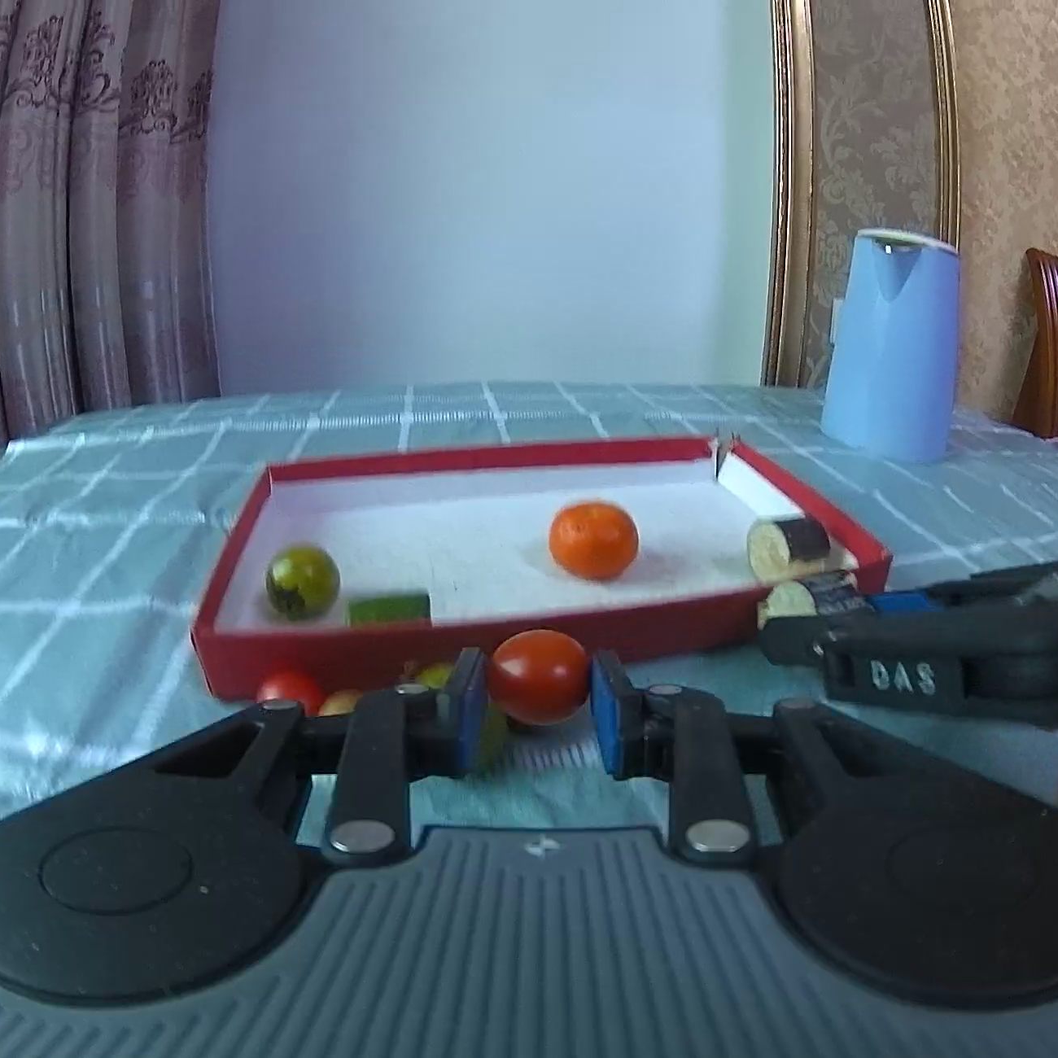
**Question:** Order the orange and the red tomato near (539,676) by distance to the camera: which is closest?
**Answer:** The red tomato.

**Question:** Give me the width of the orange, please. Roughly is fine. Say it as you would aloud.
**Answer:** Two inches.

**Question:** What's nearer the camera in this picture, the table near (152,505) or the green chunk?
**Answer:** The green chunk.

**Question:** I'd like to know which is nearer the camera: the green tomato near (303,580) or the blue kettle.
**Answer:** The green tomato.

